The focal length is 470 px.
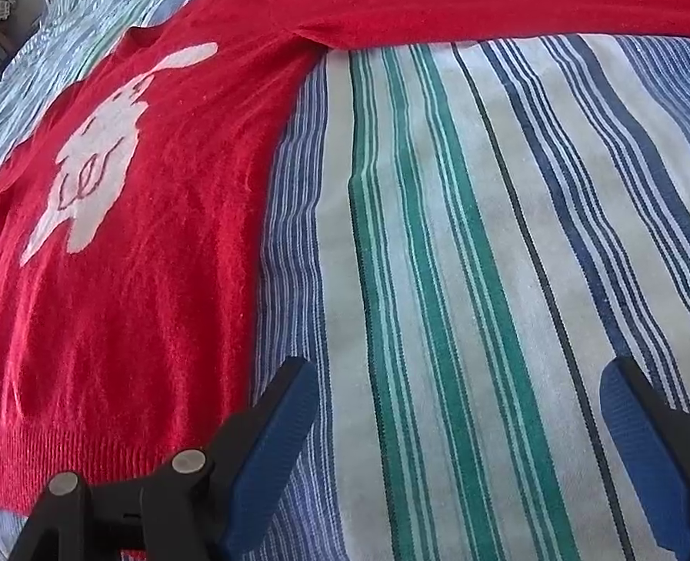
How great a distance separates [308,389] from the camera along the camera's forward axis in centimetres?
11.4

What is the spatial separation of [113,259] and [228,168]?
0.077 m

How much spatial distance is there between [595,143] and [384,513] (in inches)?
5.62

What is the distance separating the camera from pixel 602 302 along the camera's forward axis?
123mm

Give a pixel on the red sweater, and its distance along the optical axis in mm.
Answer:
(121, 251), 225 mm

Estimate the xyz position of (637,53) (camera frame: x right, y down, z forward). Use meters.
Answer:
(0.122, -0.099, 0.160)

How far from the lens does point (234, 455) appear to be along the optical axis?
0.083m

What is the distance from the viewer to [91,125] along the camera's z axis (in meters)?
0.364

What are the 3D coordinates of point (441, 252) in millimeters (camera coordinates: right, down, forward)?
(32, -9, 156)

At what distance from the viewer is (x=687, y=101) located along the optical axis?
0.139 metres

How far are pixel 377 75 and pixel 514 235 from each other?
0.424ft

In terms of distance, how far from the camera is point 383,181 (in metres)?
0.185

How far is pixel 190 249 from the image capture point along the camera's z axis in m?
0.199

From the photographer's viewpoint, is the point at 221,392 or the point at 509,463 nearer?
the point at 509,463

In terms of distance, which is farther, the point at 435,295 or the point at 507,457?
the point at 435,295

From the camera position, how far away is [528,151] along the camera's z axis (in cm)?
16.0

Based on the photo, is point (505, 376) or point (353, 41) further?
point (353, 41)

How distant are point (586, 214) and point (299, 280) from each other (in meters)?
0.104
